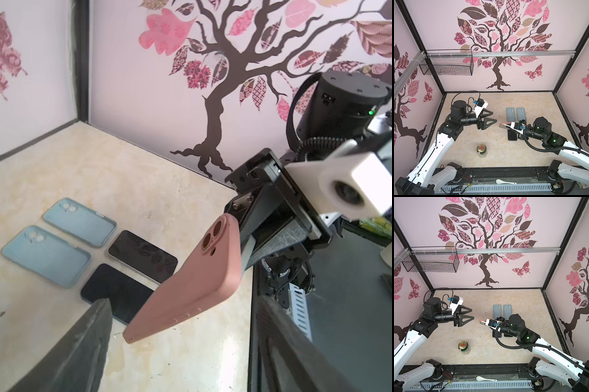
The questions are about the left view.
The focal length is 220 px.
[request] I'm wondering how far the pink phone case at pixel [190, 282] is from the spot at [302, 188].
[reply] roughly 129 mm
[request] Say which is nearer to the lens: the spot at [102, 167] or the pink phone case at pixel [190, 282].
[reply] the pink phone case at pixel [190, 282]
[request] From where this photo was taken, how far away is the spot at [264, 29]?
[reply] roughly 597 mm
